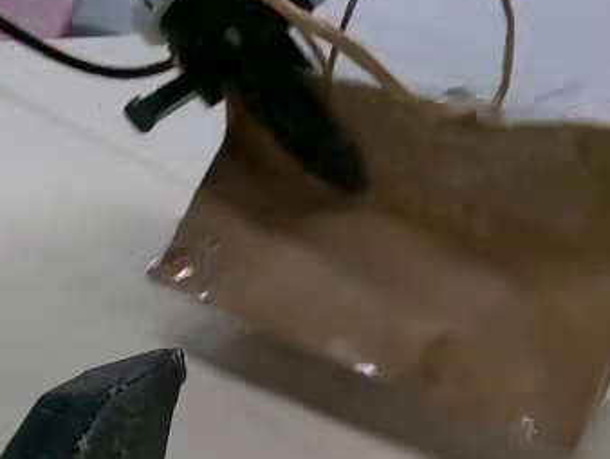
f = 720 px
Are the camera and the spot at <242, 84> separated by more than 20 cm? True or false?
True.
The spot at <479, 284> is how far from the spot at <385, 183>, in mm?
60
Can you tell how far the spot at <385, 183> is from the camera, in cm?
31.3
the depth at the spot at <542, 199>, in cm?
28.3
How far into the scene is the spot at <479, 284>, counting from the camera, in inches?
11.6
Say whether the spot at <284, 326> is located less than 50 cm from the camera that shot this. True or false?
True.
